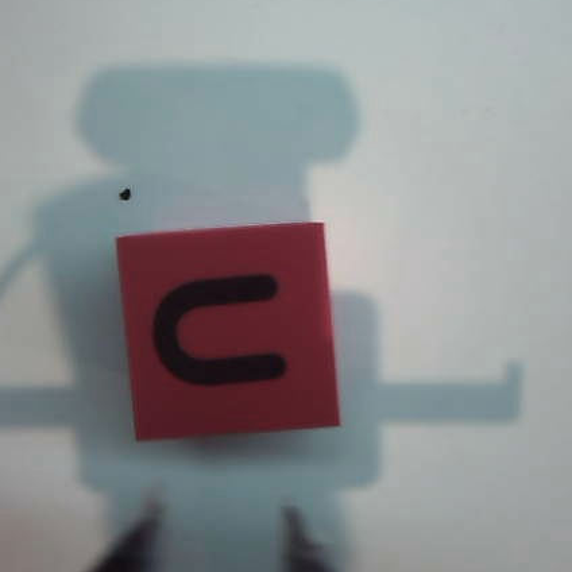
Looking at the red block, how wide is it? 0.049 m
